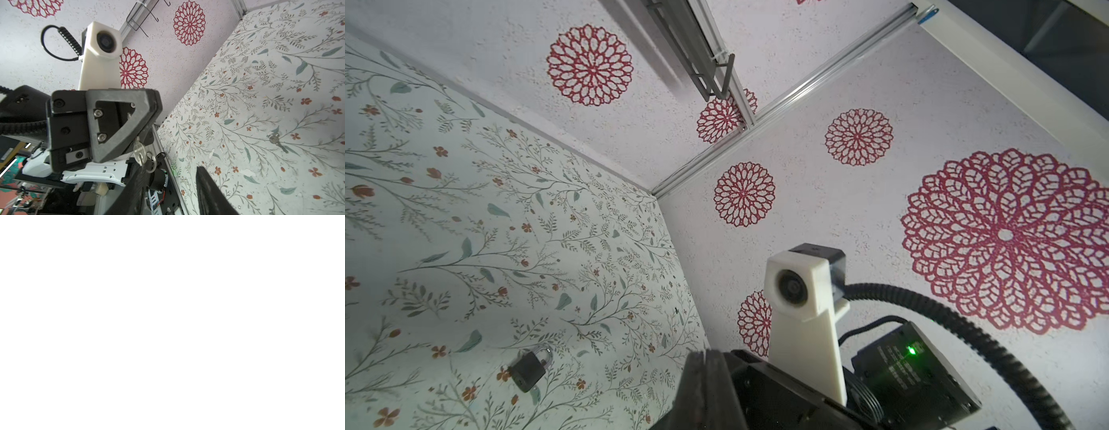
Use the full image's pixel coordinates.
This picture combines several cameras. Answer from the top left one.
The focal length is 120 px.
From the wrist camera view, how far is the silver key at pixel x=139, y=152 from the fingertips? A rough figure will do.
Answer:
0.03 meters
